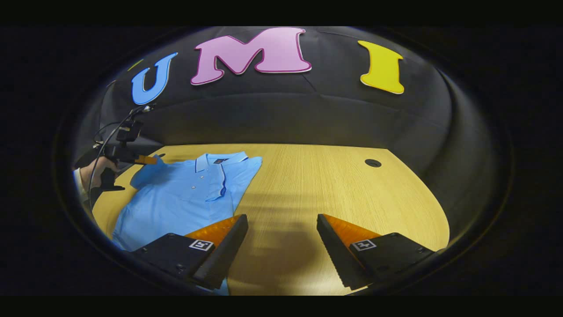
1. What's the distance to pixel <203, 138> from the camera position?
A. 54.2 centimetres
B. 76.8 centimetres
A
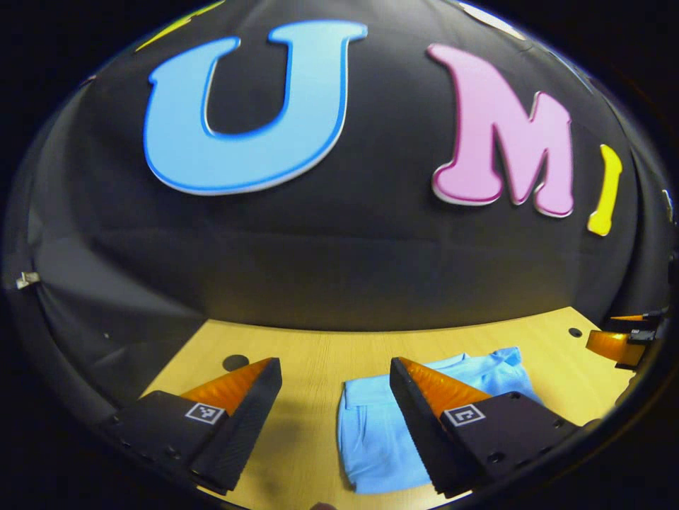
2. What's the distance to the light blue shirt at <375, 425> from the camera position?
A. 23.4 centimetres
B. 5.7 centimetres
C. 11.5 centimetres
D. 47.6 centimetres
A
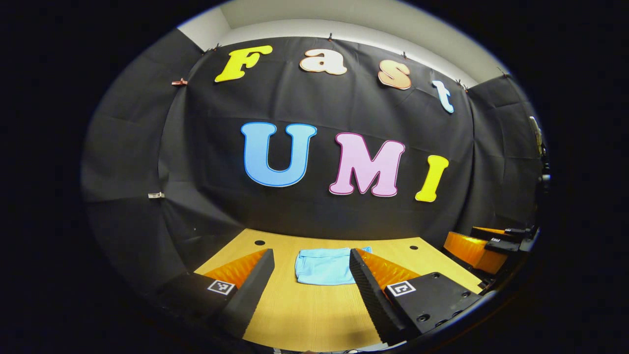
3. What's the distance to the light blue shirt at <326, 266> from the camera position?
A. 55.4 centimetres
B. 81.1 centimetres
A
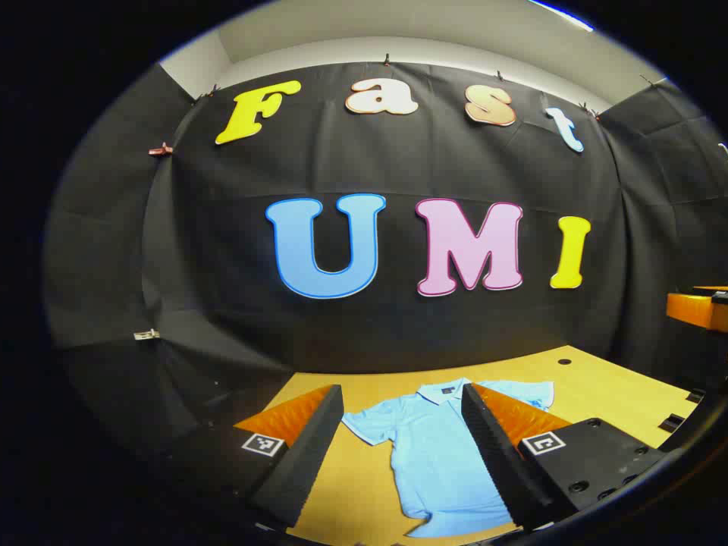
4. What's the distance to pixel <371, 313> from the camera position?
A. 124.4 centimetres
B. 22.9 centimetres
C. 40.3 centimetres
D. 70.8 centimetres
D
